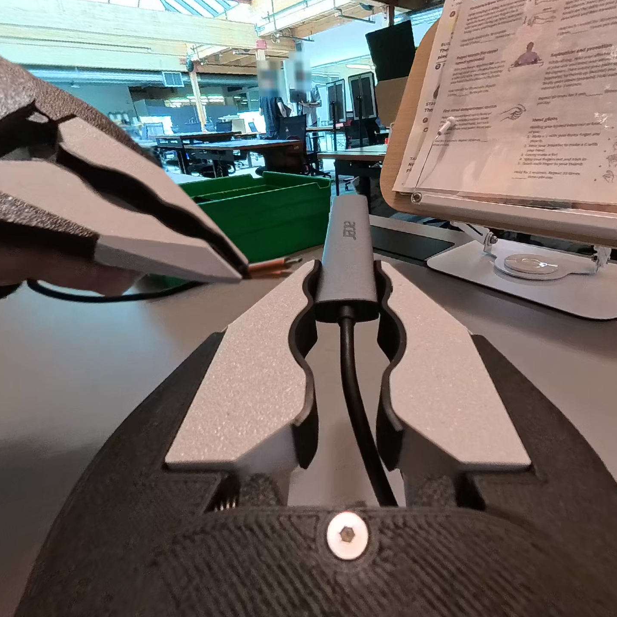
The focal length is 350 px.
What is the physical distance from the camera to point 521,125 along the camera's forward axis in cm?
30.1

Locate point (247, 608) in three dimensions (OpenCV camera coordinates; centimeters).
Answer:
(-0.7, 3.7, 4.6)

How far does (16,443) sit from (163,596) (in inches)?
11.05

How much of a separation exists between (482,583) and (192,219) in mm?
178

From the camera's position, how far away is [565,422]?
0.07 meters

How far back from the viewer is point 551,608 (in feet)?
0.14

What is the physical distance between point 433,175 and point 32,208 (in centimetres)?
33.6

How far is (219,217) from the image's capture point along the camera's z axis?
1.497 ft

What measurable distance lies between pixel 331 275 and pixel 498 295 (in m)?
0.32

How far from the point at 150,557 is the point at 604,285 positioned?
1.551ft

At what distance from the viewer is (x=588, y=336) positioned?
28.4 cm

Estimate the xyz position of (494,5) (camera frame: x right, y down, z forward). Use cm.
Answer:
(19.6, -31.9, 32.7)

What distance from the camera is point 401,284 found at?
0.11 m

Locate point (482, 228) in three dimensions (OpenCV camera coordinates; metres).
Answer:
(0.243, -0.113, 0.447)

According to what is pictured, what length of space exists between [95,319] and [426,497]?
44.2cm

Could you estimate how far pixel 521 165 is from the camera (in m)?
0.29

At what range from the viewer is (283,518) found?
0.05 m

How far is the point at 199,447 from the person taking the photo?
69 mm
